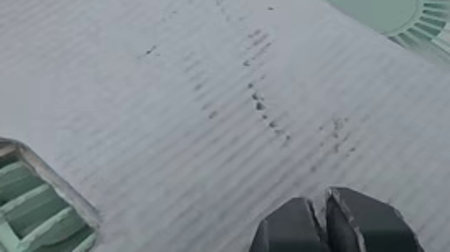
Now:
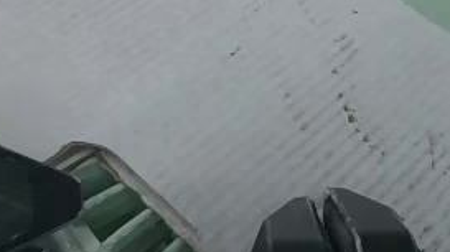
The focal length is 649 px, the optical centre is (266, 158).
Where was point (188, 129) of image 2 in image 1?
[101, 128]
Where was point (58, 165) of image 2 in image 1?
out of view
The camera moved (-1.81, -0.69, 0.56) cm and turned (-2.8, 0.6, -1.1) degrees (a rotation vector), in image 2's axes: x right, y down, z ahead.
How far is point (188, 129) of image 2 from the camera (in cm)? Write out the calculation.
Match in image 1: (101, 128)
Lens distortion: small
Corrected for the turn = (101, 128) rotated by (2.8, -0.6, 1.1) degrees = (94, 93)
Parallax in x = 94 - 188 = -94 px
Pixels from centre = 94 - 266 = -172 px
Depth = (focal length · move right - pixels from centre · move ahead) / parallax = (649 · (-1.81) - (-172) · 0.56) / (-94) = (-1174.69 - (-96.32)) / (-94) = -1078.37 / (-94) = 11.5 cm
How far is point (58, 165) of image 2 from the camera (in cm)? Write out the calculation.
Match in image 1: out of view, so can't triangulate
Depth by eye ≈ 10.9 cm
